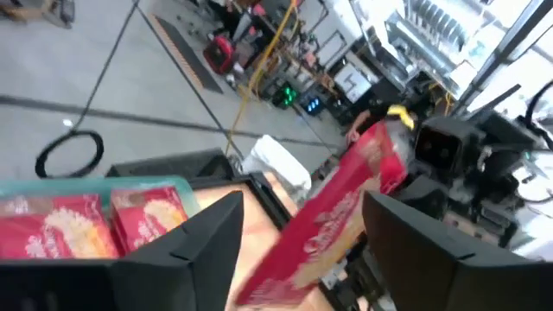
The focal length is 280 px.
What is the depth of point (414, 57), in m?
4.66
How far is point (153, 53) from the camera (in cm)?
288.2
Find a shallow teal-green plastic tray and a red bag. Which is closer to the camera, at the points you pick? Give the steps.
Shallow teal-green plastic tray: pixel (53, 187), depth ≈ 30.3 cm
Red bag: pixel (149, 211), depth ≈ 39.0 cm
Comparison: 30.3 < 39.0
Closer to the camera: shallow teal-green plastic tray
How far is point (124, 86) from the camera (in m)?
2.13
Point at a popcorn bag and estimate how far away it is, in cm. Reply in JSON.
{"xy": [371, 168], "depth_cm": 15.9}
